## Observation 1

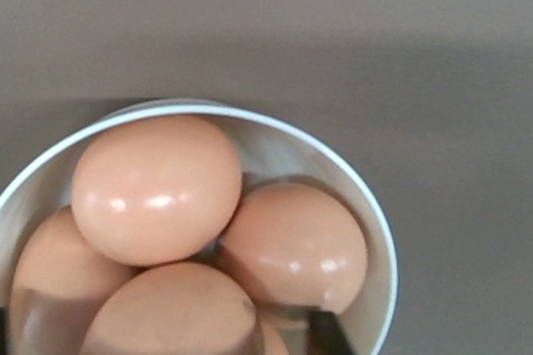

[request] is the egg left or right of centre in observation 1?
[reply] left
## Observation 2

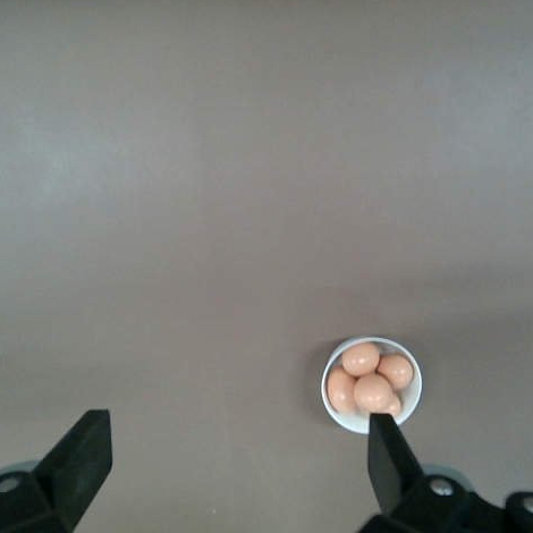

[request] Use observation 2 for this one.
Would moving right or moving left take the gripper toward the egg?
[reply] right
